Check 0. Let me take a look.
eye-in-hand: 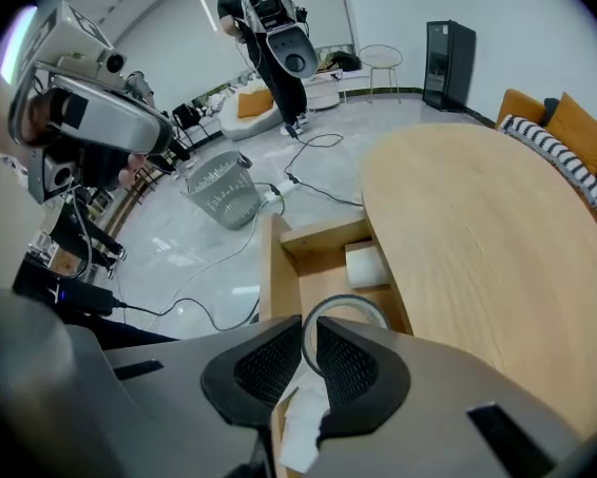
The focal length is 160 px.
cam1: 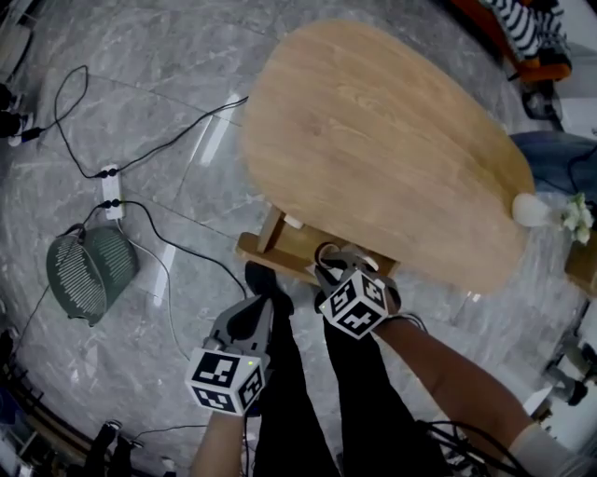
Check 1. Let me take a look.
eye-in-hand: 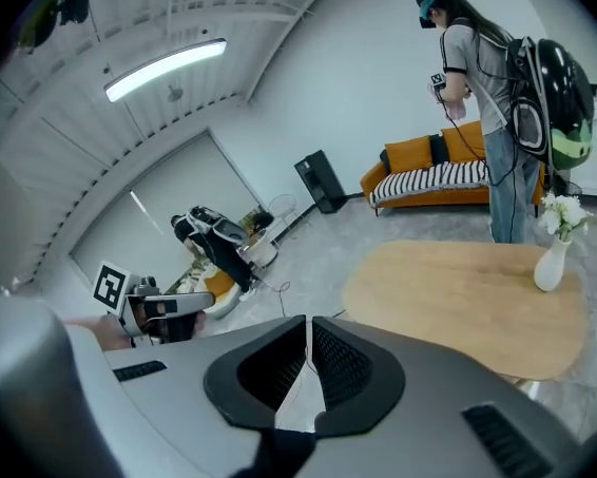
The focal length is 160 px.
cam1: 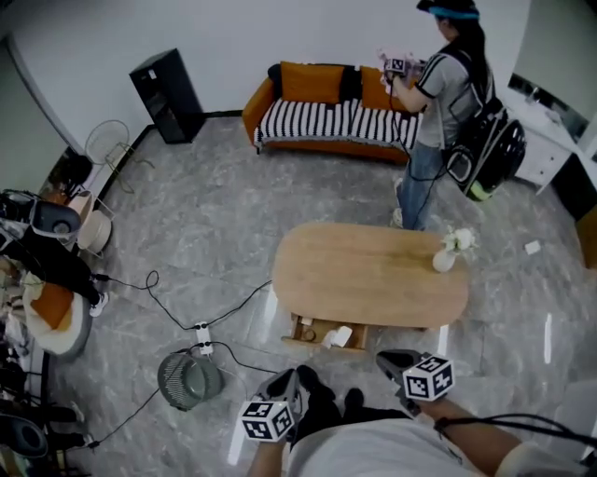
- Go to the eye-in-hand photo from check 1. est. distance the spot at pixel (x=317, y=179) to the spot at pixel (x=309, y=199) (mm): 933
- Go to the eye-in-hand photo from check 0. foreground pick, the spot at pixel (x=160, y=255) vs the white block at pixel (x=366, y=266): white block at pixel (x=366, y=266)
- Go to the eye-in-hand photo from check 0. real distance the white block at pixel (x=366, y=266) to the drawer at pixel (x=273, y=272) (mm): 115
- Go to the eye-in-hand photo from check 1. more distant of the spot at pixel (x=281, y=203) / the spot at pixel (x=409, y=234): spot at pixel (x=281, y=203)
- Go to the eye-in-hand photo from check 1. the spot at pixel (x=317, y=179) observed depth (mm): 2459
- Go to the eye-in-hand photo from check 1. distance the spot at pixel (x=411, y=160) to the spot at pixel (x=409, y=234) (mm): 833
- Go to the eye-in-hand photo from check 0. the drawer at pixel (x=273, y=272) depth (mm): 183
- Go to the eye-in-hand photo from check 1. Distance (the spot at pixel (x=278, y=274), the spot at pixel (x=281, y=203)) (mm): 1439
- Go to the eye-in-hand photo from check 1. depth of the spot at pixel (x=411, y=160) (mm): 1378
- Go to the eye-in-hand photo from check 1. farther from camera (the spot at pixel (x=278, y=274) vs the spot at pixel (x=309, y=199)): spot at pixel (x=309, y=199)
